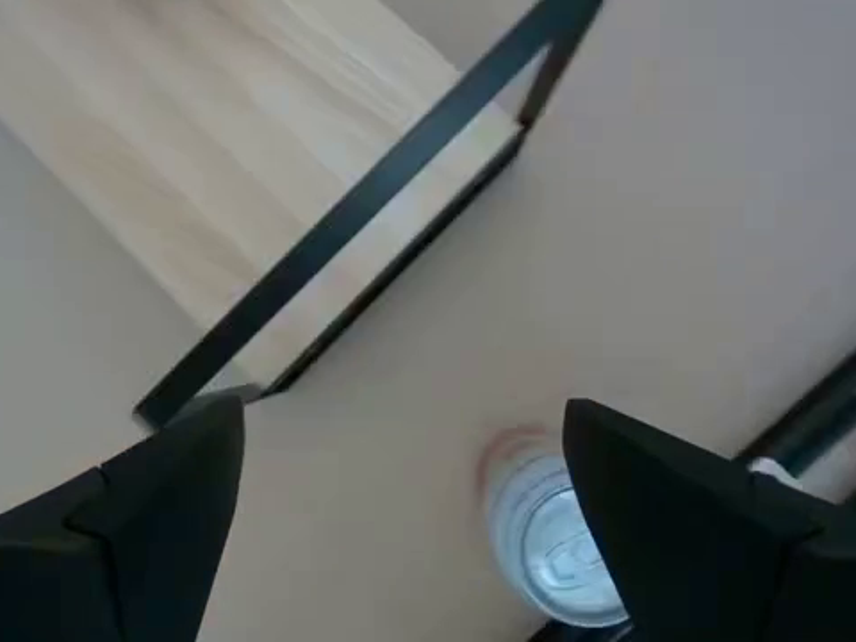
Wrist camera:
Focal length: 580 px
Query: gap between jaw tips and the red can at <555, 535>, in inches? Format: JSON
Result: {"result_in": 5.3}
